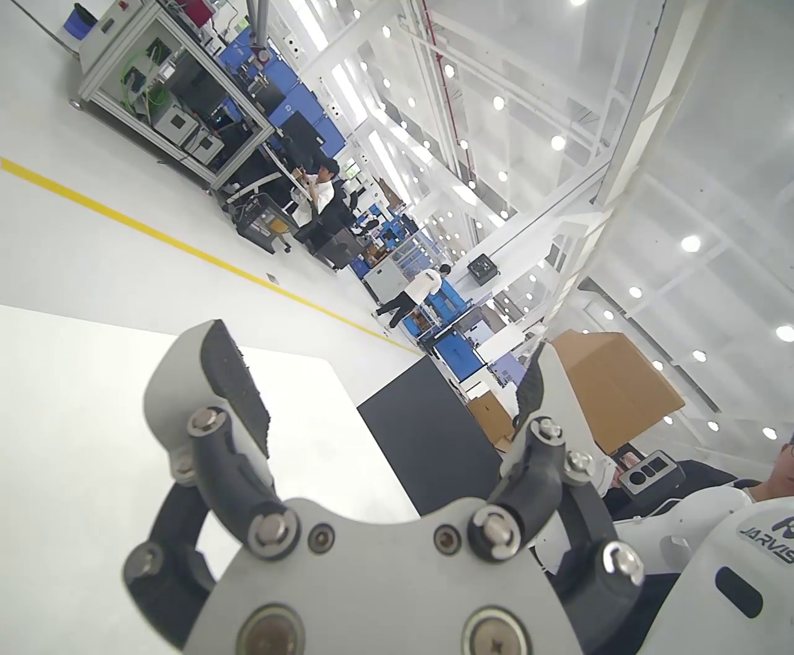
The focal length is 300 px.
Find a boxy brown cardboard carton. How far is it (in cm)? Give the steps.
Location: (621, 394)
Opposite edges: (582, 333), (644, 429)
Span in pixels = sqrt((644 - 582)^2 + (429 - 333)^2) = 114 px
Real span ≈ 10.0 cm
Depth = focal length * real span / span in pixels = 300 * 10.0 / 114 = 26.3 cm
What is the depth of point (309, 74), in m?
4.787
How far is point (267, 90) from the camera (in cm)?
286.0
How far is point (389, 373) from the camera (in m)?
4.041
